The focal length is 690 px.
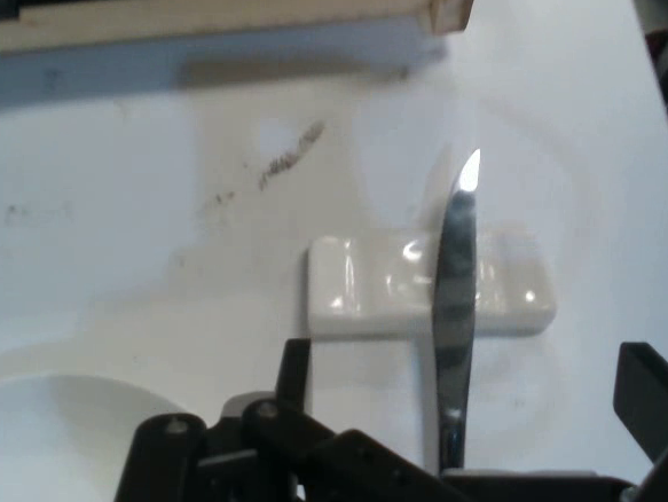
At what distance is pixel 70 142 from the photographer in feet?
1.125

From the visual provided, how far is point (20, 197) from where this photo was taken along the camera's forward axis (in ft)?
1.089

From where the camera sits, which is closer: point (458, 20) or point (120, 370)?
point (120, 370)

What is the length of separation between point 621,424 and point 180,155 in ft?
0.767

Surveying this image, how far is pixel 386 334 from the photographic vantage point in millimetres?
306

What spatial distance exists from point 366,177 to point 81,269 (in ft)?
0.456

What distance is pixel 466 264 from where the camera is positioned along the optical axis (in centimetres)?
29.9

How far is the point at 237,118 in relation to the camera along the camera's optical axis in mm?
348

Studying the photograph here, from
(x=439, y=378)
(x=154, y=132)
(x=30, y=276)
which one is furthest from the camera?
(x=154, y=132)

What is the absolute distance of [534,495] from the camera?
0.347ft

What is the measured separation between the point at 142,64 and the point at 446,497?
1.031ft

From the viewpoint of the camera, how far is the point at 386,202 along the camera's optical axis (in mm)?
330

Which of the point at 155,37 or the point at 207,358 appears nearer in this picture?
the point at 207,358

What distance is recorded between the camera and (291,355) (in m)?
0.164

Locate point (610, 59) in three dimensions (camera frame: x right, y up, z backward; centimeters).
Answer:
(14.3, 9.9, -36.1)

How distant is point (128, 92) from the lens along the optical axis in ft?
1.161

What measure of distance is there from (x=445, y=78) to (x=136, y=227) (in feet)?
0.562

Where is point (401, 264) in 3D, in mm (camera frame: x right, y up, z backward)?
(30, -6, -304)

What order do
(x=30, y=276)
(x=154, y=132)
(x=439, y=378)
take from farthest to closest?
(x=154, y=132) → (x=30, y=276) → (x=439, y=378)

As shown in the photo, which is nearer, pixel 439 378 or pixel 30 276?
pixel 439 378

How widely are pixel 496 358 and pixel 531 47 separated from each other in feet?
0.551

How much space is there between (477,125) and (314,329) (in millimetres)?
135

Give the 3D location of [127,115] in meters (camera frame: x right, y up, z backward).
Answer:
(-0.103, 0.068, -0.349)
